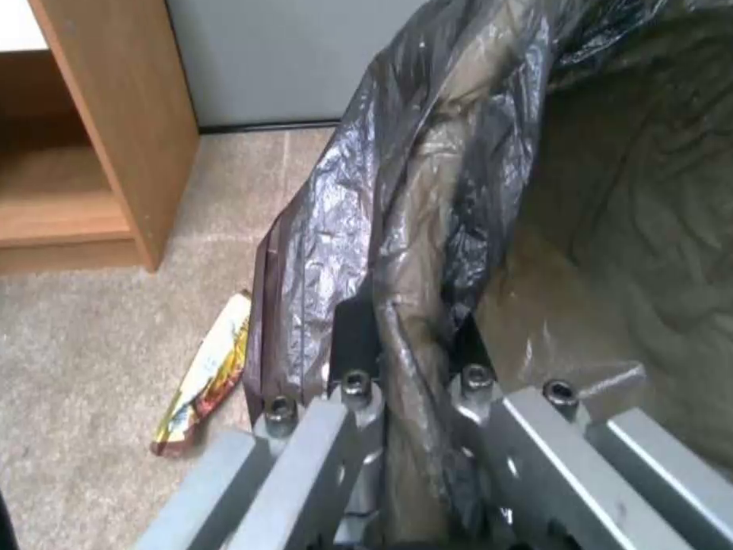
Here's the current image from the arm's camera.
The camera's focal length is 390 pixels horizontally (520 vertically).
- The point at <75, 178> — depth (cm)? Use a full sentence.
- The point at <75, 178> appears at a camera distance of 68.2 centimetres.
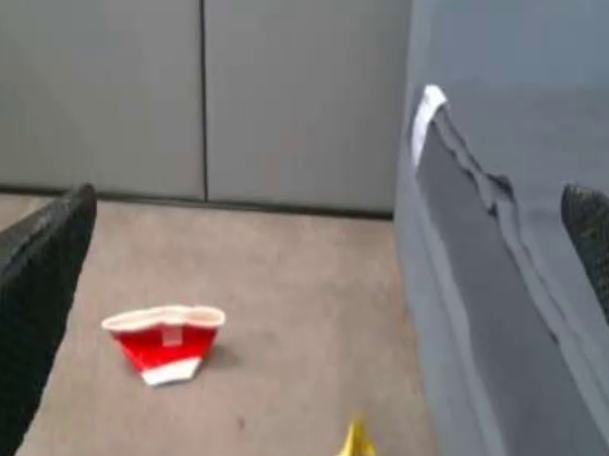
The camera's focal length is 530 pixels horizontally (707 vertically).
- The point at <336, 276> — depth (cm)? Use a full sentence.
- The point at <336, 276> appears at a camera distance of 102.7 centimetres.
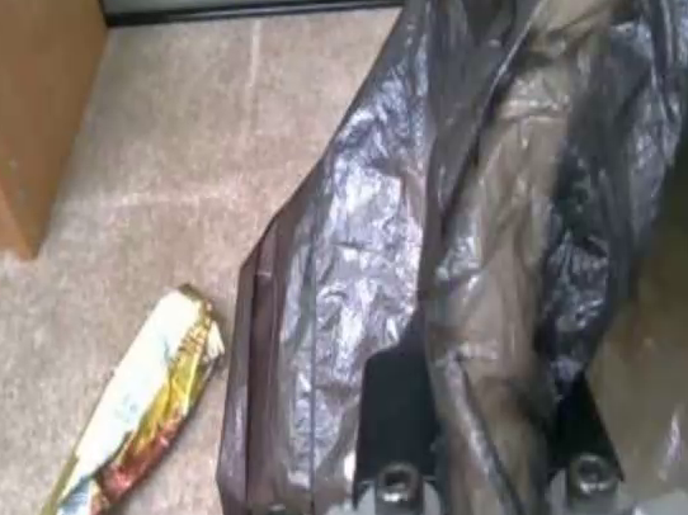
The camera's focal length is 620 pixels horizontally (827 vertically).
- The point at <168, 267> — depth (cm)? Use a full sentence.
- The point at <168, 267> appears at a camera distance of 63.7 centimetres.
